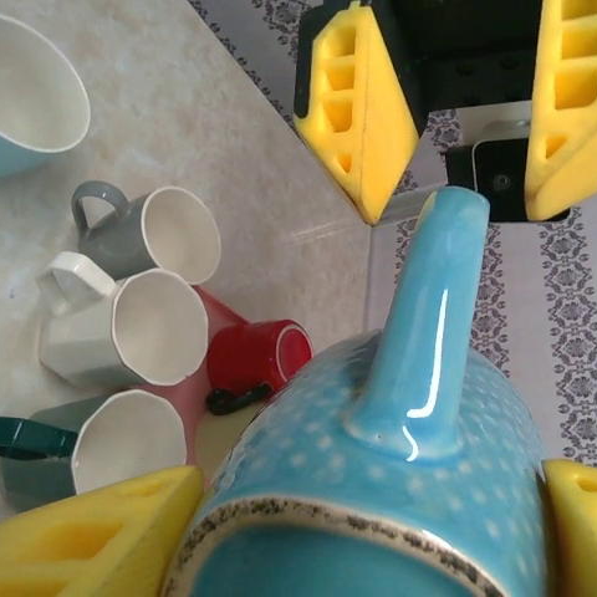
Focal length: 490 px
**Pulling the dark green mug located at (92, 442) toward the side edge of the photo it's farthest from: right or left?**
right

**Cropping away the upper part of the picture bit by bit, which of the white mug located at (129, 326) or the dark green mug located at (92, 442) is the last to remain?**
the dark green mug

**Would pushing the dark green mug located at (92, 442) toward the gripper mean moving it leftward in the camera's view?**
no

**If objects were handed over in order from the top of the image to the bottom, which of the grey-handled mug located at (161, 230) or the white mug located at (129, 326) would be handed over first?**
the grey-handled mug

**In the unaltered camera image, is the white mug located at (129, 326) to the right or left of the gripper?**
left

